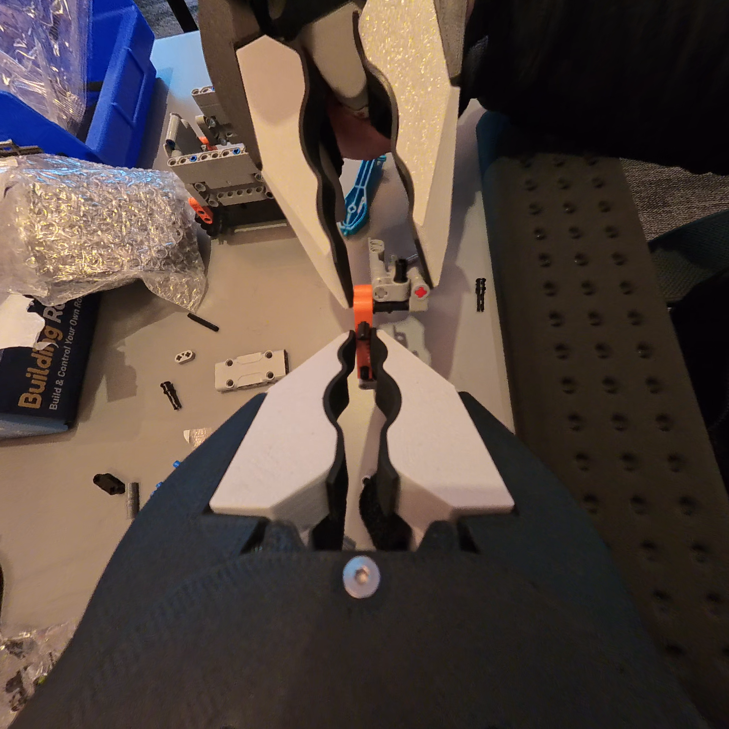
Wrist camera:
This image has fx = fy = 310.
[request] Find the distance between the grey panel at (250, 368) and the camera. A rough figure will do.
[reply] 0.23 m.
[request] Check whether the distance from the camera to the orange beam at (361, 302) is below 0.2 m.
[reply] Yes.
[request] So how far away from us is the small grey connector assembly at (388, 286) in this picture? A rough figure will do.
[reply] 0.13 m.
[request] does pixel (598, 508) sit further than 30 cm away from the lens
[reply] No.
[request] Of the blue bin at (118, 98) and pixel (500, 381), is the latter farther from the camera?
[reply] No.
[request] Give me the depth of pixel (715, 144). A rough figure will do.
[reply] 0.21 m.
